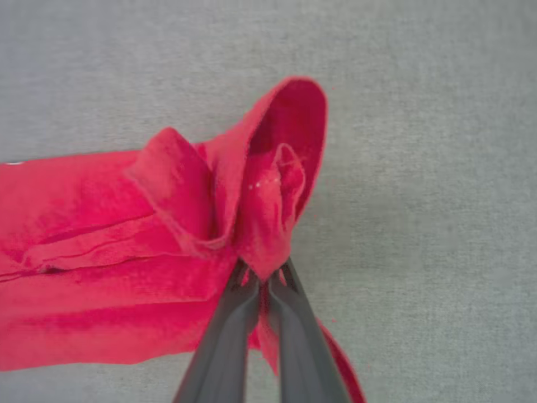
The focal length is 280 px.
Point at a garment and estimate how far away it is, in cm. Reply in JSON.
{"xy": [72, 252], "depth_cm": 17.3}
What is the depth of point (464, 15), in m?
0.156
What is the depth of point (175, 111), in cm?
17.3
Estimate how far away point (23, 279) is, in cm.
18.1
